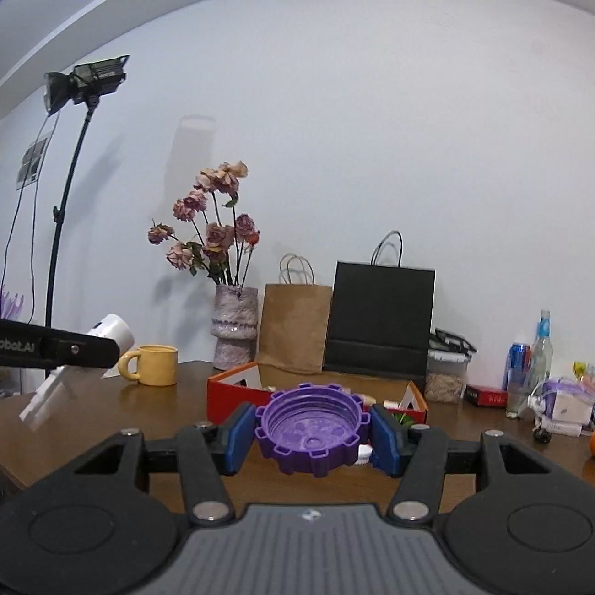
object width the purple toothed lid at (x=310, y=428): 4.3 centimetres
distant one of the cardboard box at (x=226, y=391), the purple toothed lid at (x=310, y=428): the cardboard box
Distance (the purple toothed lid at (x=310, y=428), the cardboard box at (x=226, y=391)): 37.5 centimetres
